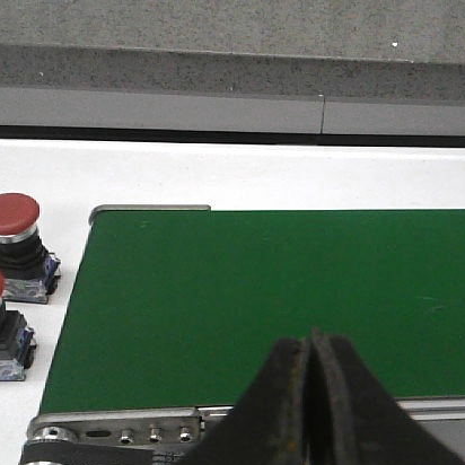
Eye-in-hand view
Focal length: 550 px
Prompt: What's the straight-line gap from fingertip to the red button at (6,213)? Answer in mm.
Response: 314 millimetres

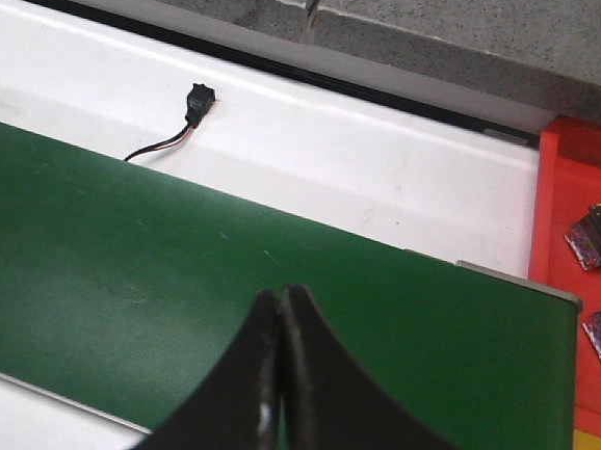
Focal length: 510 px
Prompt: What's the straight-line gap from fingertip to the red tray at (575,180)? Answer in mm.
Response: 403 millimetres

